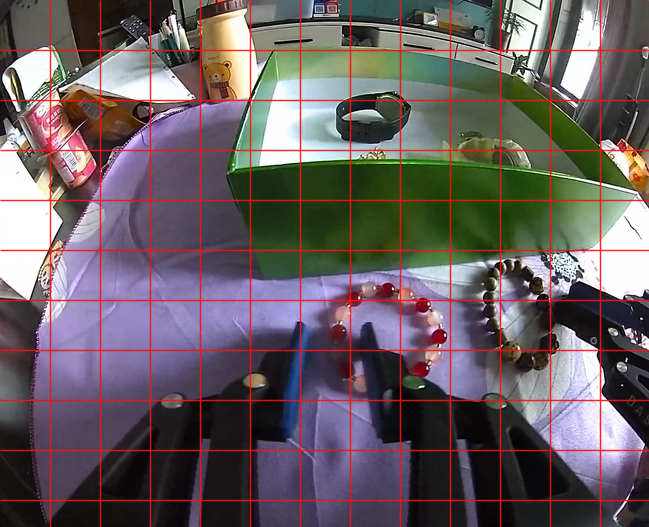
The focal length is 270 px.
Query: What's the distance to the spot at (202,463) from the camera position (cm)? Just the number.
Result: 9.1
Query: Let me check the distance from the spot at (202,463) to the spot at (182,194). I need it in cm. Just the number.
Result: 18.2
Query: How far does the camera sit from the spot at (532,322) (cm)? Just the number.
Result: 12.7
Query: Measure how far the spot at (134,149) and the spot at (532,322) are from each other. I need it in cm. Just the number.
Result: 39.6
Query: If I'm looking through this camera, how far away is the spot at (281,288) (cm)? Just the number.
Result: 14.3
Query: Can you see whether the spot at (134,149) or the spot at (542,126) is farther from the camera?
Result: spot at (134,149)
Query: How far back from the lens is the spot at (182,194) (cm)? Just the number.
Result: 18.7
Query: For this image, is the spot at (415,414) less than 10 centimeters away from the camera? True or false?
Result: true
